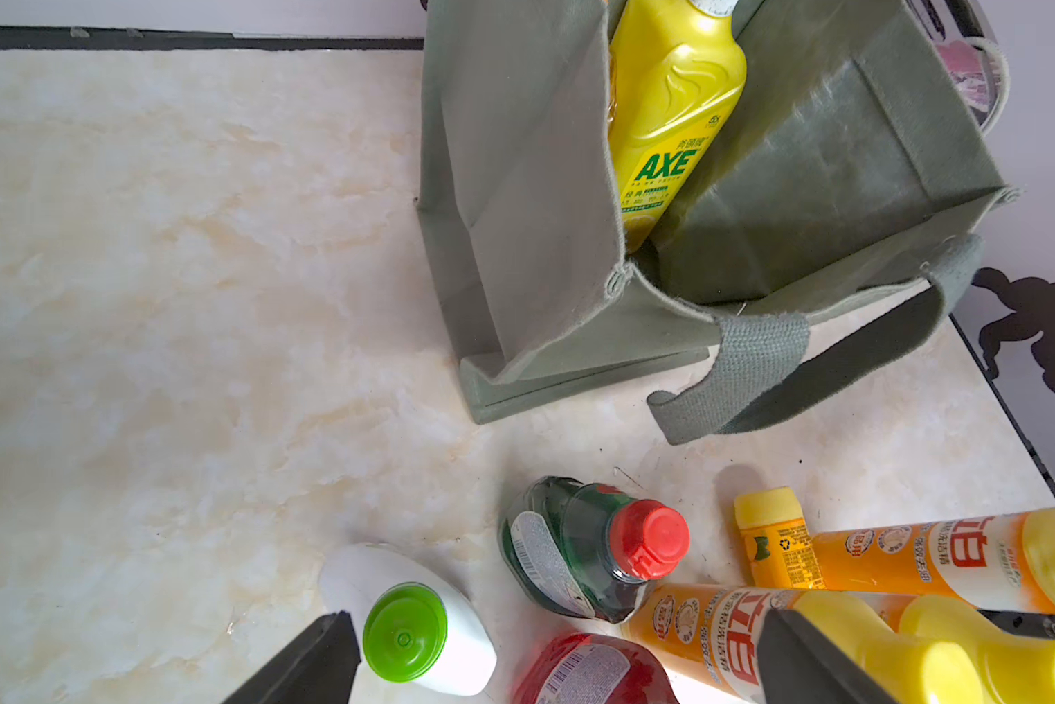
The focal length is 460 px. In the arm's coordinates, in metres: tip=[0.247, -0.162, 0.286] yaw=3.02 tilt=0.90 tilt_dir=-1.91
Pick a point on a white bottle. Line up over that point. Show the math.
White bottle: at (417, 628)
Spot straight below the gripper: (480, 615)
Error right in the picture ≈ -0.027 m
Error up in the picture ≈ -0.002 m
Picture right, in the arm's axes = (cos(yaw), sin(yaw)) = (cos(3.02), sin(3.02)) = (-0.993, 0.121)
Picture up, in the arm's axes = (-sin(yaw), cos(yaw)) = (-0.121, -0.993)
Move = error right × picture right + error up × picture up = -0.027 × (-0.993, 0.121) + (-0.002) × (-0.121, -0.993) = (0.027, -0.001) m
Goal = tip + move = (0.247, -0.162) + (0.027, -0.001) = (0.274, -0.163) m
Length of the move = √(0.027² + (-0.001)²) = 0.027 m
Lined up before the move (within 0.02 m)? 0.027 ≥ 0.02, so no
